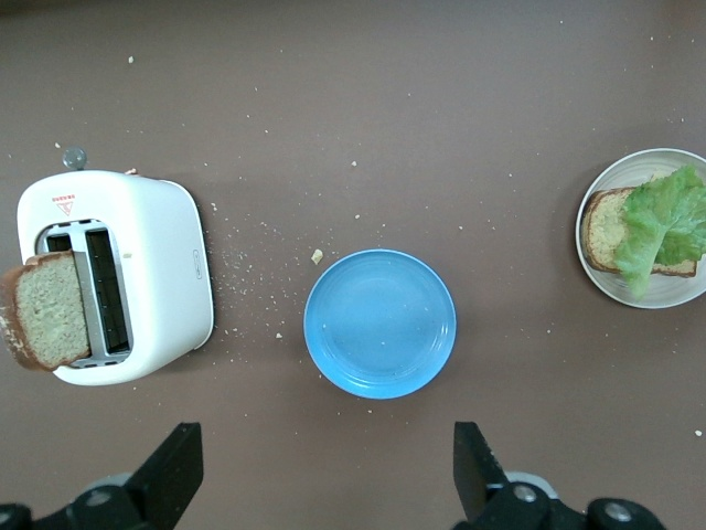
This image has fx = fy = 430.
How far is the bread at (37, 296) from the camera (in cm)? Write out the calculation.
Real size ≈ 10.4 cm
Opposite edges: (31, 257), (50, 369)
Size in the image = √((50 − 31)² + (369 − 257)²) = 114 px
Distance from the camera = focal length × real size / size in the image = 430 × 10.4 / 114 = 39.2 cm
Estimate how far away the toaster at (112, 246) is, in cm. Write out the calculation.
Real size ≈ 21.2 cm
Opposite edges: (97, 170), (138, 376)
Size in the image = √((138 − 97)² + (376 − 170)²) = 210 px
Distance from the camera = focal length × real size / size in the image = 430 × 21.2 / 210 = 43.4 cm
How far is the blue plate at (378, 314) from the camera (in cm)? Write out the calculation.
Real size ≈ 19.6 cm
Opposite edges: (305, 324), (456, 324)
Size in the image = 456 − 305 = 151 px
Distance from the camera = focal length × real size / size in the image = 430 × 19.6 / 151 = 55.8 cm
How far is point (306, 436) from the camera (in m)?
0.599
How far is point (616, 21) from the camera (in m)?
0.527
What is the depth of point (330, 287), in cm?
56.4
